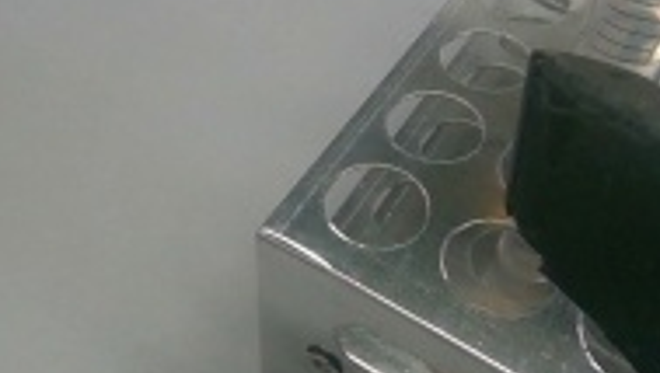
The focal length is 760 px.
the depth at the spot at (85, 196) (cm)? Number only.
23.2

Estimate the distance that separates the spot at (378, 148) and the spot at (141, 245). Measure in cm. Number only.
9.8

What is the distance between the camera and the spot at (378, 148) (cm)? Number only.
15.5

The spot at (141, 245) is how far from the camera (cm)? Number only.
22.4

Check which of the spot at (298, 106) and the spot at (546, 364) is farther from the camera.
spot at (298, 106)

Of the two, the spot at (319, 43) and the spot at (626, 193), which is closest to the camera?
spot at (626, 193)

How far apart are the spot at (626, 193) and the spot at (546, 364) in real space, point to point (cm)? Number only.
5.2

